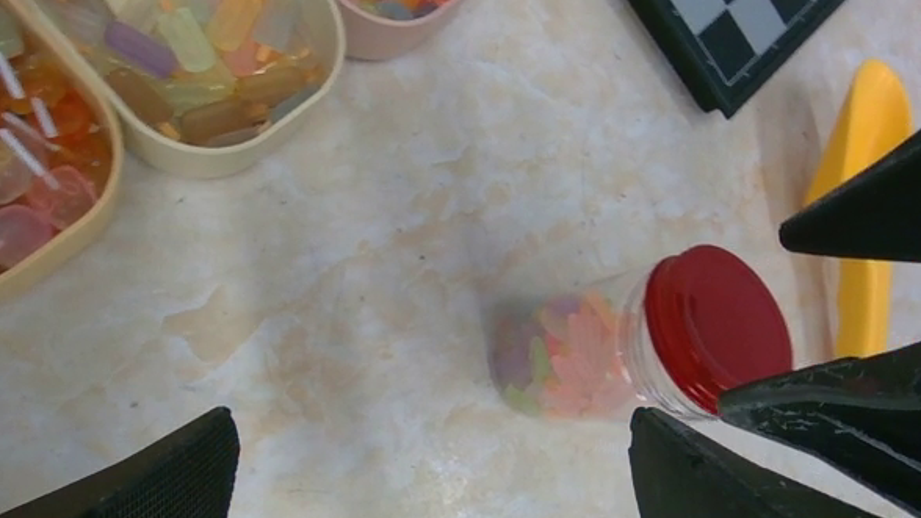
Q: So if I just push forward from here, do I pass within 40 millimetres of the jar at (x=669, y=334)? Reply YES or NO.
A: NO.
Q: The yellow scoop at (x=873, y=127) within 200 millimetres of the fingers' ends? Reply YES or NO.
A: NO.
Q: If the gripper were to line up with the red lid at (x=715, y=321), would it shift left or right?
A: Right.
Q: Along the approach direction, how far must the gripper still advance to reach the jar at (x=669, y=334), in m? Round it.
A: 0.07 metres.
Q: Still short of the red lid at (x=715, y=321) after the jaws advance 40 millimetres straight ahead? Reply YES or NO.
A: YES.
